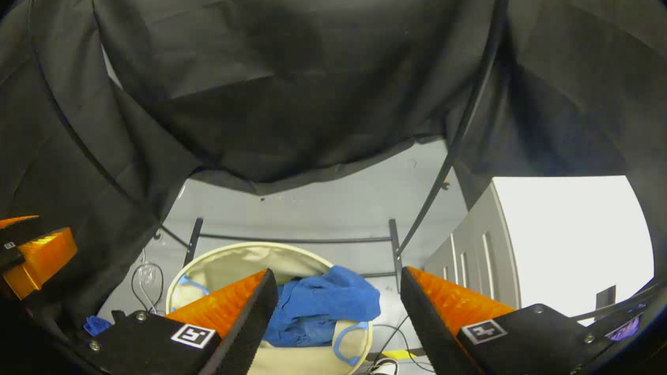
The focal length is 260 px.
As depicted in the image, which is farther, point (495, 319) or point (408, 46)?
point (408, 46)

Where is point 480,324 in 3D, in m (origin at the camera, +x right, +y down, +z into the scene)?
(0.052, 0.059, 0.068)

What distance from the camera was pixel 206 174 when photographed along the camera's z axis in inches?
37.69

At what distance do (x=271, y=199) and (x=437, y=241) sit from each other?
0.747 metres

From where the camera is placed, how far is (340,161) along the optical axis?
1048 mm

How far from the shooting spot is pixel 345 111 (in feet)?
2.684

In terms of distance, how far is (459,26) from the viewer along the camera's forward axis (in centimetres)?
56.4

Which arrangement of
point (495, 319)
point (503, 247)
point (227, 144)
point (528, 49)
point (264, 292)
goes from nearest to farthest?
point (495, 319)
point (264, 292)
point (503, 247)
point (528, 49)
point (227, 144)

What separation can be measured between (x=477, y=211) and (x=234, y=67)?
0.737 m

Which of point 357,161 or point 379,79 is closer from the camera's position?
point 379,79

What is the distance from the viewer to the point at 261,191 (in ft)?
3.544

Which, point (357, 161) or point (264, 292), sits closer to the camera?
point (264, 292)

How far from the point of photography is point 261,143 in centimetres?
88.4

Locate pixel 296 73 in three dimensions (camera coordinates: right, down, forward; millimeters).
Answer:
(-109, -372, 659)

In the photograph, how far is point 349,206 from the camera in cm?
108.3

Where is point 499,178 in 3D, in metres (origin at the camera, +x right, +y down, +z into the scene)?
(0.292, -0.011, 0.378)

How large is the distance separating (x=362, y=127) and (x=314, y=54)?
36.8 cm

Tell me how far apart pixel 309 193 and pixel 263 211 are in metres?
0.224

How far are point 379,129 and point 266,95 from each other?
0.442 m

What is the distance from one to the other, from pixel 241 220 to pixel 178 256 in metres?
0.341

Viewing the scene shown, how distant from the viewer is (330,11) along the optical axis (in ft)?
1.657

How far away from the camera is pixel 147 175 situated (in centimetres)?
74.5

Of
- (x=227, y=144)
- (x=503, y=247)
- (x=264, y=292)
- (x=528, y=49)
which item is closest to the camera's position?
(x=264, y=292)
